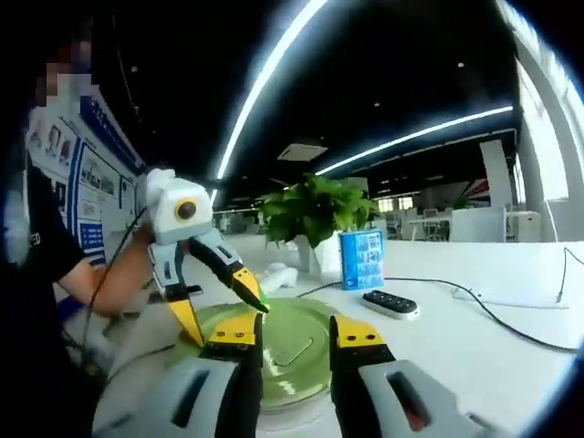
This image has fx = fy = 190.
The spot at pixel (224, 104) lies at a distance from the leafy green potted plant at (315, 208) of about 9 feet.
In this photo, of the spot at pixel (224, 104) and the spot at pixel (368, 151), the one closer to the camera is the spot at pixel (224, 104).
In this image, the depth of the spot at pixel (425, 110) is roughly 8 feet.
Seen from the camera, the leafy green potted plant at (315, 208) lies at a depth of 2 feet.
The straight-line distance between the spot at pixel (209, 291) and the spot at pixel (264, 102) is 9 feet.
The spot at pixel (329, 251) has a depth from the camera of 2 feet.
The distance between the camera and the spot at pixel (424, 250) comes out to 2 feet.
